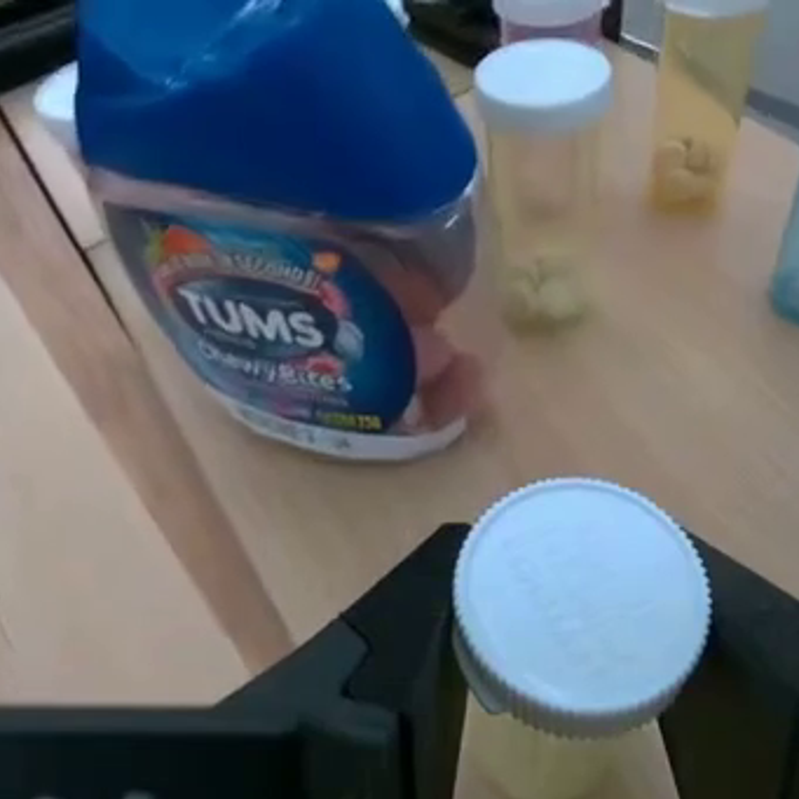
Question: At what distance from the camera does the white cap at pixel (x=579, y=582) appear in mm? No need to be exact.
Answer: 78

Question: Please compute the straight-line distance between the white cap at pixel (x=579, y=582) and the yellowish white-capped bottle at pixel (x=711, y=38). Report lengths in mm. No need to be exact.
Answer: 153

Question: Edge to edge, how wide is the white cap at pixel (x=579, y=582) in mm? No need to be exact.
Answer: 26

